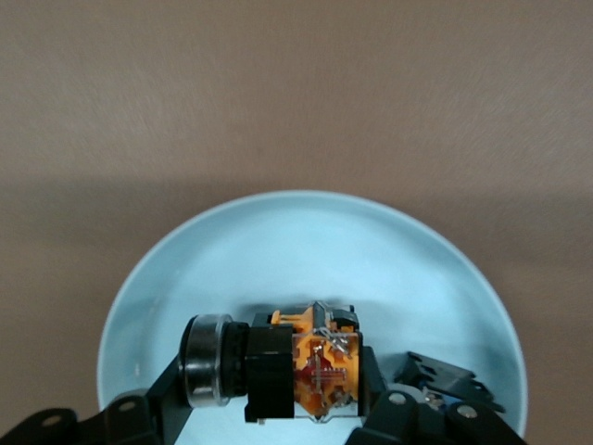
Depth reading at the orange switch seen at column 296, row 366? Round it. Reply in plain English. From the lens, the orange switch seen at column 296, row 366 is about 14 centimetres away.
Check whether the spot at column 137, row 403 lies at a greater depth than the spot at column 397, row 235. no
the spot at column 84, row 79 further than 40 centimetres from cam no
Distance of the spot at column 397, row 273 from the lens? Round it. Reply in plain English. In camera coordinates, the spot at column 397, row 273 has a depth of 16 centimetres.
